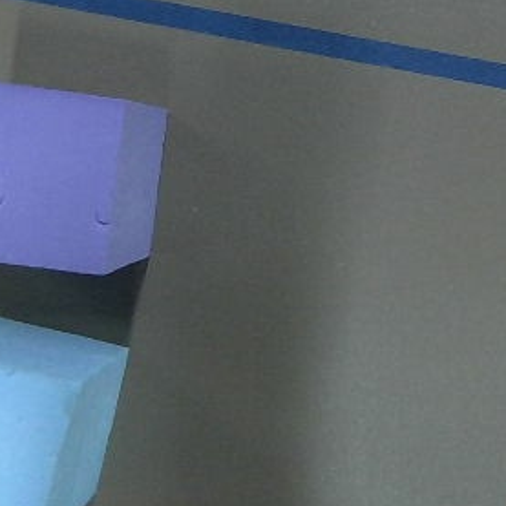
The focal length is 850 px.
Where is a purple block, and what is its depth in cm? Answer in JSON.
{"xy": [44, 178], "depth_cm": 28.5}
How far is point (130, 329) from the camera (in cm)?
34.6
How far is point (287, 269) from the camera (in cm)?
34.6
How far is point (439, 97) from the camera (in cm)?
34.7
